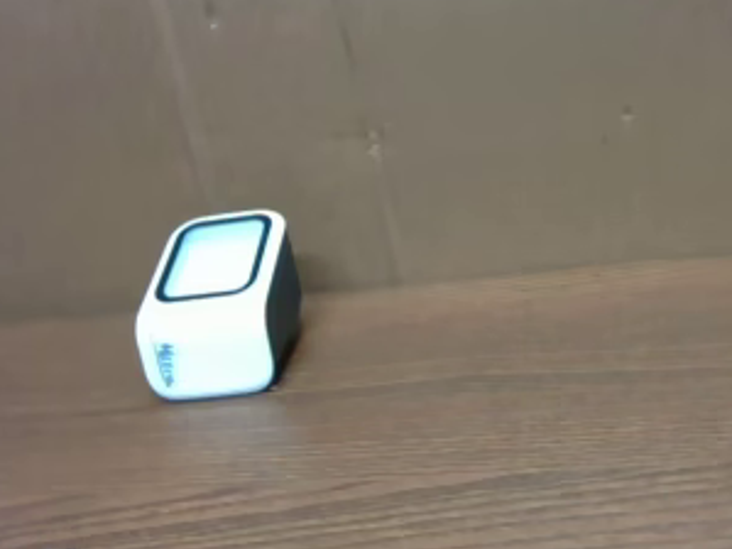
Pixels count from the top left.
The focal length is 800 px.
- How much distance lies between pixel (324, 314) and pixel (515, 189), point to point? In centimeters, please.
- They're about 17.8cm apart.
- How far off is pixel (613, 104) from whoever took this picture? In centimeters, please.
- It's about 55.7cm away.
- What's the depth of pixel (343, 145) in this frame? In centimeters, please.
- Depth: 62.5cm.
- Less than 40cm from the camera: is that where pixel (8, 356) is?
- no
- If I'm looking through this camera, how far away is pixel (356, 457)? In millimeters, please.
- Maybe 444mm.
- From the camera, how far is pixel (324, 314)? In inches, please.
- Roughly 25.1in.
